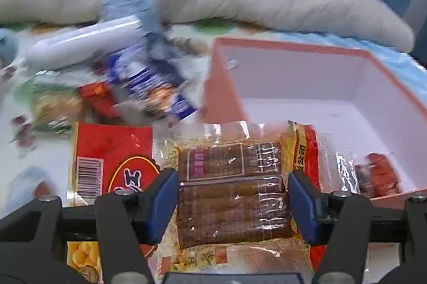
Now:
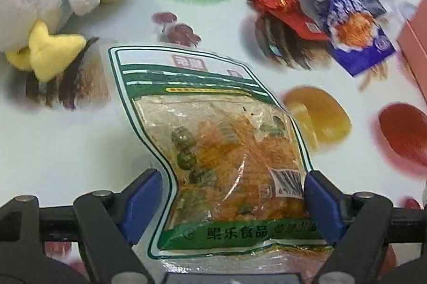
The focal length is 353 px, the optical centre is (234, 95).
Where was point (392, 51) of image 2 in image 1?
[191, 110]
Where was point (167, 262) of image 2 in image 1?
out of view
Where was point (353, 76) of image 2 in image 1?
hidden
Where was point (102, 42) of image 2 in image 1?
out of view
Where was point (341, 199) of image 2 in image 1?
on the gripper
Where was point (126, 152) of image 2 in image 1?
out of view
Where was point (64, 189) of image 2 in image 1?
out of view
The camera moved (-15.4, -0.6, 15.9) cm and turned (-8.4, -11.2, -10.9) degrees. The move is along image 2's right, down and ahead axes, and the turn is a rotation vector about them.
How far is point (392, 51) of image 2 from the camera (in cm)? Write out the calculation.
Same point in image 1: (191, 110)
Lens distortion: too large to triangulate
Estimated depth ~ 41.8 cm
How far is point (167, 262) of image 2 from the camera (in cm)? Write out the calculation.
Same point in image 1: out of view, so can't triangulate
Estimated depth ~ 13.3 cm
